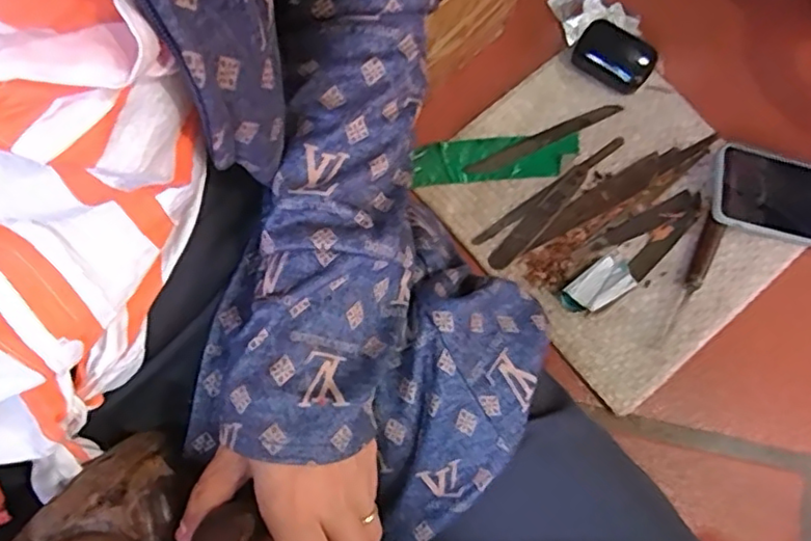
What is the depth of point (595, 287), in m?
0.589
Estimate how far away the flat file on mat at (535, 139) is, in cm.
62.8
